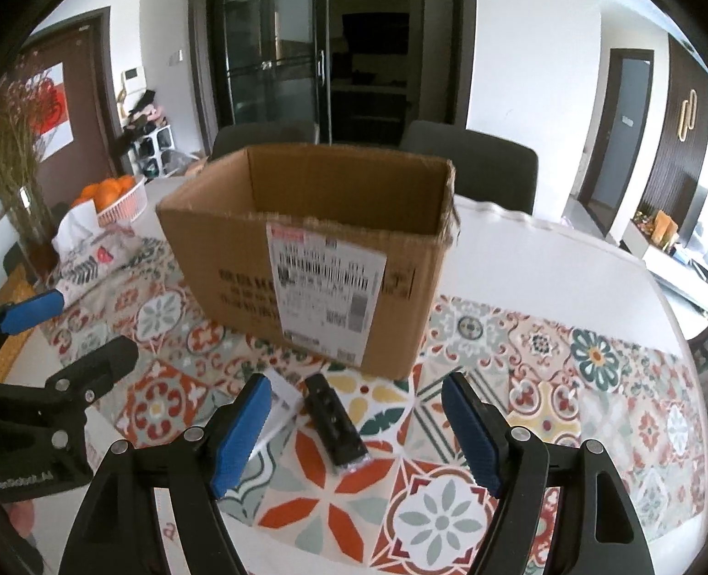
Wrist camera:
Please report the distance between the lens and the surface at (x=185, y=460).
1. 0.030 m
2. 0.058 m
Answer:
2
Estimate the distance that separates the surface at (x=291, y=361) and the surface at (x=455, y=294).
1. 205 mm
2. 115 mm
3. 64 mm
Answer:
1
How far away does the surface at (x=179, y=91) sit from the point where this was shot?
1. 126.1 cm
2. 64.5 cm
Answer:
1
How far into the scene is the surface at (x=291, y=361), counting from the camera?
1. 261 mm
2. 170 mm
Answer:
1
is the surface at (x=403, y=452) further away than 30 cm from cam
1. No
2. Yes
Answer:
1
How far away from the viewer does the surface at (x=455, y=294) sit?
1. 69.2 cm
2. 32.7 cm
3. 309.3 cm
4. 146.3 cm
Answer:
2
